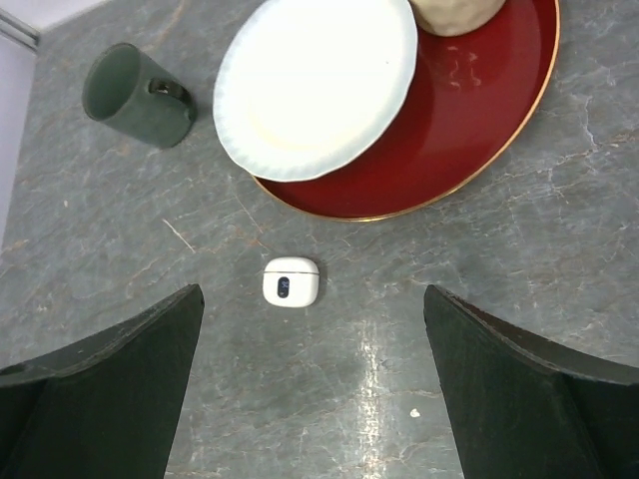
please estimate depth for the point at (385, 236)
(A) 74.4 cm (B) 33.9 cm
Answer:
(B)
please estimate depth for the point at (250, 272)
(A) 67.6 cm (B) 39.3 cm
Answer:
(B)
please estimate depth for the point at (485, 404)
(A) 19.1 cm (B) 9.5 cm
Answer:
(B)
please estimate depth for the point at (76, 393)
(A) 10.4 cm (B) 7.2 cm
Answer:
(B)
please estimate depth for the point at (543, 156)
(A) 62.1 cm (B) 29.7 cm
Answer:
(B)
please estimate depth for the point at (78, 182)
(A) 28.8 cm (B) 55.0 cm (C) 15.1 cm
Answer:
(B)
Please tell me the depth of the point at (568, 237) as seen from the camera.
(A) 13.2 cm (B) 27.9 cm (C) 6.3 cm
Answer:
(B)
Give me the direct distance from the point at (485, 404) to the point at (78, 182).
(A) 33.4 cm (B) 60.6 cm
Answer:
(B)
